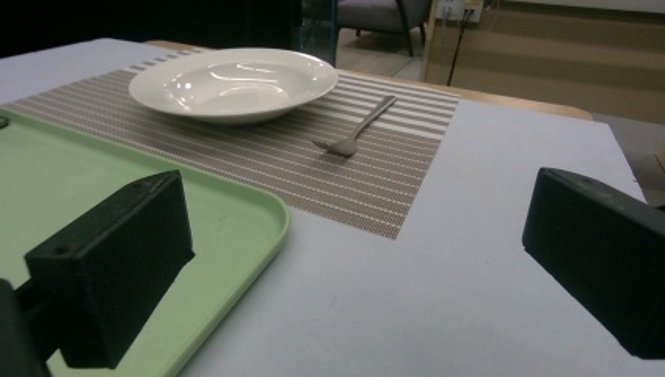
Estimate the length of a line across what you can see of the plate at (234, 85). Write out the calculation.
True size: about 20.2 cm
Edge pixels: (129, 86), (334, 86)
Size in the image = 334 - 129 = 205 px
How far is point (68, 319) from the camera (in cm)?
5.8
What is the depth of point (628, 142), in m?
1.89
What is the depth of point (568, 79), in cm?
133.3
